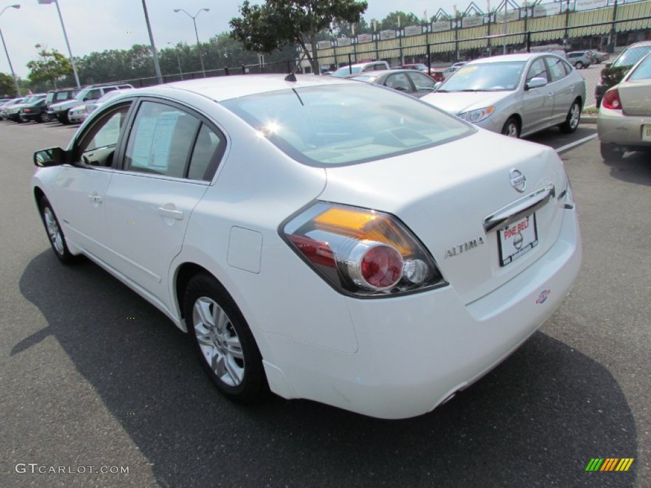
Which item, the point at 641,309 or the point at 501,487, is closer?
the point at 501,487

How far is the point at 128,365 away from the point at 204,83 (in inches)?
70.8

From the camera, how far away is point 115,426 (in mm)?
2406

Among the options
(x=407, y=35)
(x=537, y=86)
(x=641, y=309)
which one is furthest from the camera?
(x=407, y=35)

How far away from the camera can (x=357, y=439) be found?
2.19m

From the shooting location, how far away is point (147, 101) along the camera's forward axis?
115 inches

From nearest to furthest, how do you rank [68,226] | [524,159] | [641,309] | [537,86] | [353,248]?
[353,248]
[524,159]
[641,309]
[68,226]
[537,86]

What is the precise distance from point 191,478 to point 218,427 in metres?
0.32

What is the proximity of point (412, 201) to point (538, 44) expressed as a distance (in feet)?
226

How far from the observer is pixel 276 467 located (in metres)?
2.06

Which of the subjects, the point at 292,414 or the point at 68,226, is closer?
the point at 292,414

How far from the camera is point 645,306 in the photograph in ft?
10.0

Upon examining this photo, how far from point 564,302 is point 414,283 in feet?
6.62

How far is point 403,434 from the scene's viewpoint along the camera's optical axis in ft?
7.21

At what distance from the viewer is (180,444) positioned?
2248 mm

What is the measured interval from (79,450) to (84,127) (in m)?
2.45

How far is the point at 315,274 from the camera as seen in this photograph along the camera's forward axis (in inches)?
67.4

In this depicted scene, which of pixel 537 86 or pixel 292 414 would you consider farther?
pixel 537 86

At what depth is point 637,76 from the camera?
246 inches

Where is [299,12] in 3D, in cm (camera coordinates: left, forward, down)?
(161, 2891, -1412)

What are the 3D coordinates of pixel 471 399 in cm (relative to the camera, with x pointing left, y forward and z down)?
(-73, 238, 78)

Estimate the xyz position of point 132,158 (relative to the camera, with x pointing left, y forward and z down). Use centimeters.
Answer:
(122, 301, -54)

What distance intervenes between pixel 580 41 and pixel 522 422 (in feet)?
242
